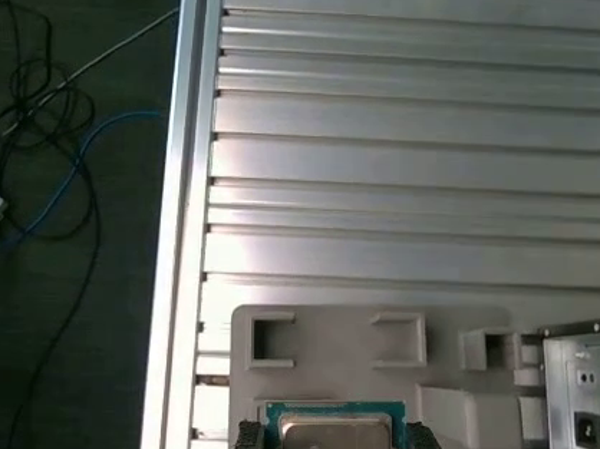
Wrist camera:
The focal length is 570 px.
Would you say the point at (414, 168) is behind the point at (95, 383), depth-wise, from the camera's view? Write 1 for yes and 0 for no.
0
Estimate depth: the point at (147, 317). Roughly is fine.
Looks like 1.3 m.
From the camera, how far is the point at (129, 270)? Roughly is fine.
Close to 1.3 m.
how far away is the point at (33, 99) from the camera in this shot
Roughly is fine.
I'd say 1.4 m.
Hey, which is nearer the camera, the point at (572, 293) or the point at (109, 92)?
Closer: the point at (572, 293)
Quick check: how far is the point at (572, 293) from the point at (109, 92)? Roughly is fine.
Approximately 1.2 m.
